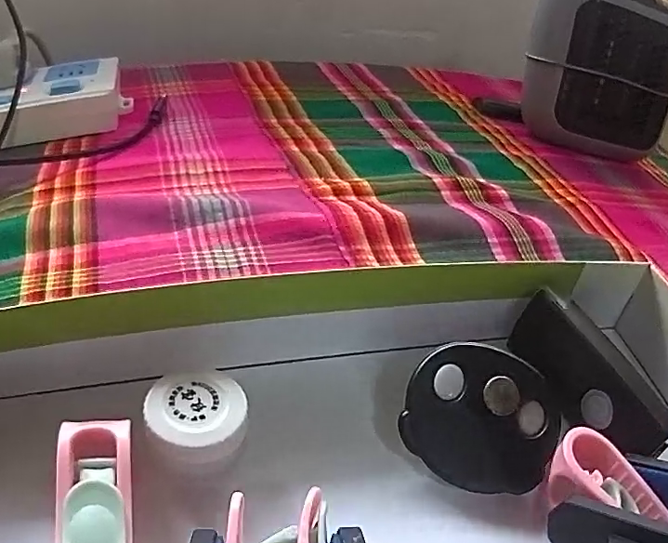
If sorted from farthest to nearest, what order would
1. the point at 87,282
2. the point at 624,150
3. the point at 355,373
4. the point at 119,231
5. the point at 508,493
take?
the point at 624,150 > the point at 119,231 > the point at 87,282 > the point at 355,373 > the point at 508,493

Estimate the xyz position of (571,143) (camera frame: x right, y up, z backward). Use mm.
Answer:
(167, 96, -376)

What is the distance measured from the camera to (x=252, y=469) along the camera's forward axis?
0.478 ft

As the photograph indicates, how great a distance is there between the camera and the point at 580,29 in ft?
1.07

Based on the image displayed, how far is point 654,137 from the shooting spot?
0.37m

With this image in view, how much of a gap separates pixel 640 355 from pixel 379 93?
27.0 centimetres

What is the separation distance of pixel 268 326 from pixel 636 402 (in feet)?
0.37

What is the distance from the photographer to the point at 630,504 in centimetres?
13.7

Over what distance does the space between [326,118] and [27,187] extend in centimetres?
18.1

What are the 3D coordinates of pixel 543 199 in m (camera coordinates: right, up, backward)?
(0.117, 0.044, -0.307)

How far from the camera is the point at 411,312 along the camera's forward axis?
7.05 inches

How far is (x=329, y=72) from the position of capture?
428mm

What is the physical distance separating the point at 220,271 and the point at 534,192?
19.4 cm

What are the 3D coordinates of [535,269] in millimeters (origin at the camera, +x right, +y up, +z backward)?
(67, 3, -184)

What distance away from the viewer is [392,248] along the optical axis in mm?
240

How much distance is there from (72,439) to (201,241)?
0.12 metres

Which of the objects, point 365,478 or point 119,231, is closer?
point 365,478

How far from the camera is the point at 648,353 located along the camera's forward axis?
0.20 meters

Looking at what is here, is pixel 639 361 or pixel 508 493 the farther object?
pixel 639 361

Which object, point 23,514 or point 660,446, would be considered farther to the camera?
point 660,446

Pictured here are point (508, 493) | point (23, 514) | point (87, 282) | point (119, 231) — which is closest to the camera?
point (23, 514)

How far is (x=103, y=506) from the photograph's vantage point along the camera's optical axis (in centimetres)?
10.8

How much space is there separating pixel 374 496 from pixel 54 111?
26.7cm
